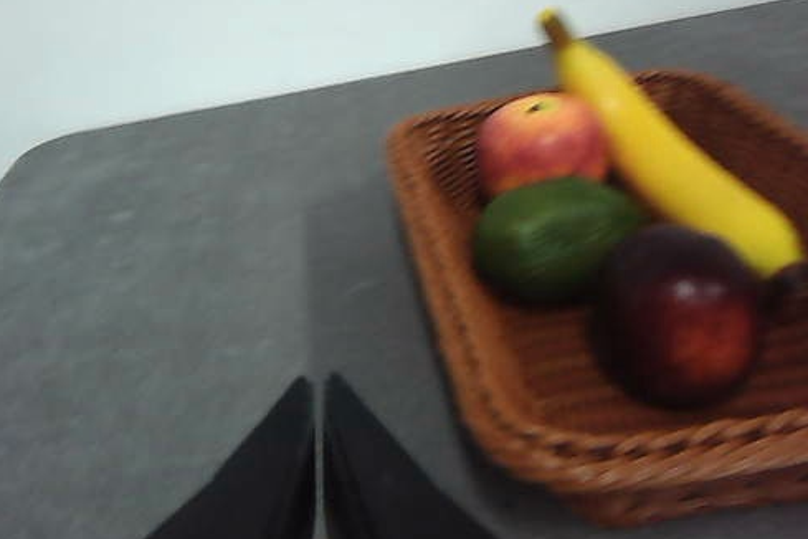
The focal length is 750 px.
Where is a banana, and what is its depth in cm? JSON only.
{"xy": [691, 190], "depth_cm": 35.4}
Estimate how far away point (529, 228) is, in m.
0.334
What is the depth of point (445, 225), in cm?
37.6
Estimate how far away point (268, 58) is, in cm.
71.3
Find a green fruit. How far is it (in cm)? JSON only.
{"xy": [544, 237], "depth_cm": 33.2}
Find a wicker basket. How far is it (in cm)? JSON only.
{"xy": [628, 463], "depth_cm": 21.5}
